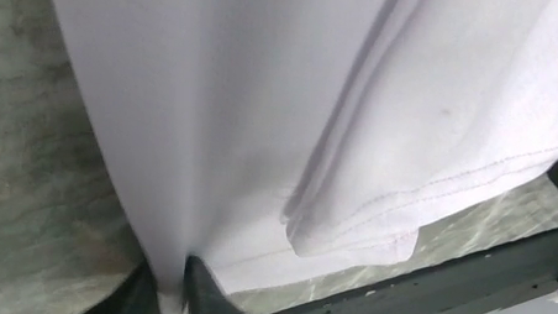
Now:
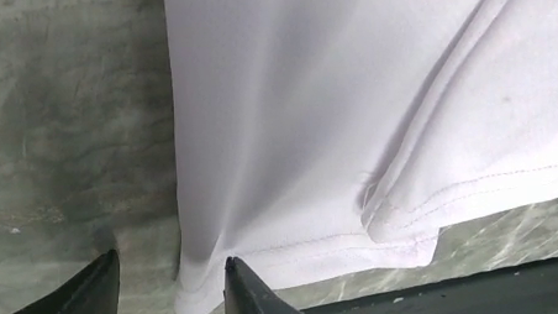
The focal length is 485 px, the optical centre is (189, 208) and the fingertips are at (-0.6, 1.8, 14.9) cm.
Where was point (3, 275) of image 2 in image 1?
out of view
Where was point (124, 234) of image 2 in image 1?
[76, 278]
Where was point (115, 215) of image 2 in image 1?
[64, 264]
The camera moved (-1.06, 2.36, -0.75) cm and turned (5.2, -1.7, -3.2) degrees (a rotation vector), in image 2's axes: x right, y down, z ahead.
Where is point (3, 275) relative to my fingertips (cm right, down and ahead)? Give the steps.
Match in image 1: out of view, so can't triangulate
Estimated depth ≈ 14.6 cm
Right of the camera = (x - centre x) · depth / focal length = (3 - 189) · 14.6 / 485 = -5.6 cm
Down from the camera = (y - centre y) · depth / focal length = (275 - 208) · 14.6 / 485 = 2.0 cm
Offset = (right, down, depth) - fingertips = (-5.6, 2.0, 14.6) - (-0.6, 1.8, 14.9) = (-5.0, 0.2, -0.3) cm
Would closing now pinch that exact spot? no
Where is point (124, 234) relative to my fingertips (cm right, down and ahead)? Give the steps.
Match in image 1: (76, 278)
Lens distortion: small
Without the rotation = (76, 278) rotated by (-5.2, 1.7, 3.2) degrees = (84, 317)
Parallax in y = 317 - 234 = 83 px
Pixels from centre = 317 - 208 = 109 px
Depth = (focal length · move down - pixels from centre · move ahead) / parallax = (485 · 2.36 - 109 · (-0.75)) / 83 = (1144.6 - (-81.75)) / 83 = 1226.35 / 83 = 14.8 cm
Right of the camera = (x - centre x) · depth / focal length = (124 - 189) · 14.8 / 485 = -2.0 cm
Down from the camera = (y - centre y) · depth / focal length = (234 - 208) · 14.8 / 485 = 0.8 cm
Offset = (right, down, depth) - fingertips = (-2.0, 0.8, 14.8) - (-0.6, 1.8, 14.9) = (-1.4, -1.0, -0.1) cm
Would closing now pinch that exact spot? maybe
